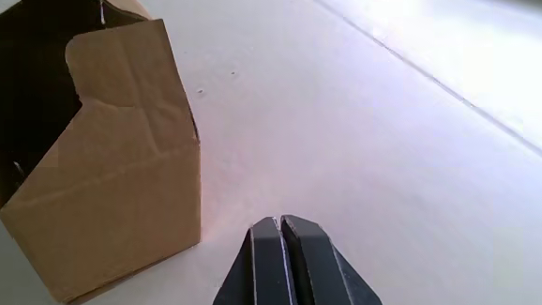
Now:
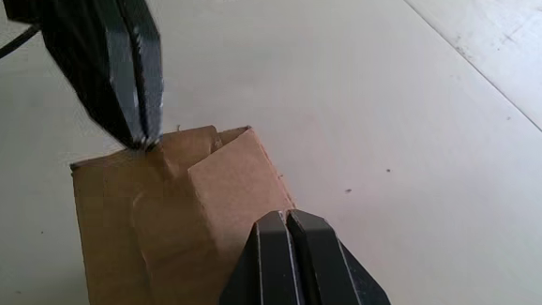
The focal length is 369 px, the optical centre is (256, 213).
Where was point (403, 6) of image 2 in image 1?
out of view
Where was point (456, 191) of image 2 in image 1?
[293, 71]
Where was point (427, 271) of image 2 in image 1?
[269, 125]
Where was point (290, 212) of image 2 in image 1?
on the gripper
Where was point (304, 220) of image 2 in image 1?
on the gripper
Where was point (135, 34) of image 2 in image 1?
out of view
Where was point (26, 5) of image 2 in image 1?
out of view
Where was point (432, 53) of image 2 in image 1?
out of view
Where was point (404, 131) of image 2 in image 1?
[252, 37]
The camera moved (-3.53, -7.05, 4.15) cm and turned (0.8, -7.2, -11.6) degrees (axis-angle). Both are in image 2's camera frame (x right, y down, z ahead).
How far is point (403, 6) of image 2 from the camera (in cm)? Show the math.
In image 1: out of view, so can't triangulate
Depth ~ 32.1 cm
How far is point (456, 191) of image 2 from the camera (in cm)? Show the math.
In image 1: (293, 71)
Lens distortion: small
Corrected for the turn = (293, 71) rotated by (-0.8, 7.2, 11.6) degrees = (368, 89)
Disparity in y = 89 - 191 = -102 px
Pixels from centre = 89 - 213 = -124 px
Depth = (focal length * move down - pixels from centre * move ahead) / disparity = (369 * (-7.05) - (-124) * 4.15) / (-102) = (-2601.45 - (-514.6)) / (-102) = -2086.85 / (-102) = 20.5 cm
